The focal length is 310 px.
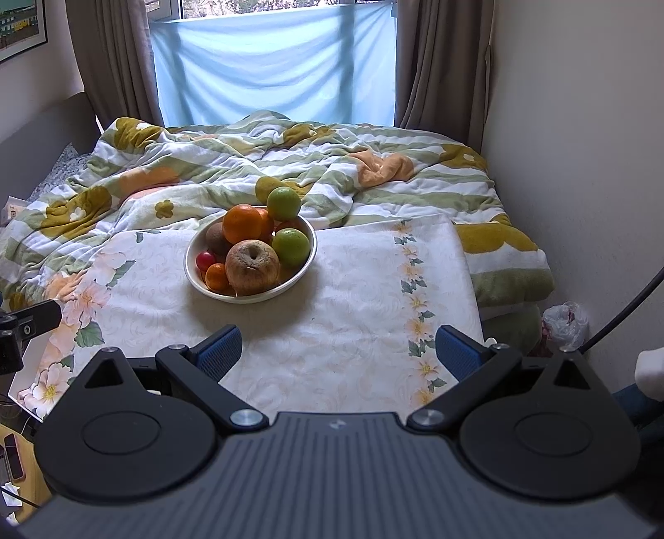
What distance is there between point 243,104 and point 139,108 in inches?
23.02

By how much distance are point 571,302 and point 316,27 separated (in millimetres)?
1525

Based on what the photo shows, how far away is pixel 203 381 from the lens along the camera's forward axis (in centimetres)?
7.1

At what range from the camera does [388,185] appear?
95.6cm

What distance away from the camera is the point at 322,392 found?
310mm

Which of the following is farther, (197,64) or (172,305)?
(197,64)

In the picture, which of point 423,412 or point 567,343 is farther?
point 567,343

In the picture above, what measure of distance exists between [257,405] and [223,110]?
5.272ft

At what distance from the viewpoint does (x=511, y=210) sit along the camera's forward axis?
1.052 meters

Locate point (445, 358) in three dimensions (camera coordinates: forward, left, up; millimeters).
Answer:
(121, -46, -44)

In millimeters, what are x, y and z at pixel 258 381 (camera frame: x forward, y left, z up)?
(317, 86, -141)

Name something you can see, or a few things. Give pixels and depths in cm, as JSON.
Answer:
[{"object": "floral cloth", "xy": [373, 290], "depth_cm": 41.3}, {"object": "white plastic bag", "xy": [566, 319], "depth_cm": 64.1}, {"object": "wrinkled brown apple", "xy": [252, 266], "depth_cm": 36.1}]

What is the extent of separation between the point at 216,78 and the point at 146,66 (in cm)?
39.9

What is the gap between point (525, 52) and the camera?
768 millimetres

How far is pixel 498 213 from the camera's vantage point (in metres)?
0.779

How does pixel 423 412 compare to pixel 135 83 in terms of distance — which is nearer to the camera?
pixel 423 412

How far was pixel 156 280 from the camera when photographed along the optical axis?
16.62 inches

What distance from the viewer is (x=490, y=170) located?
4.028 ft
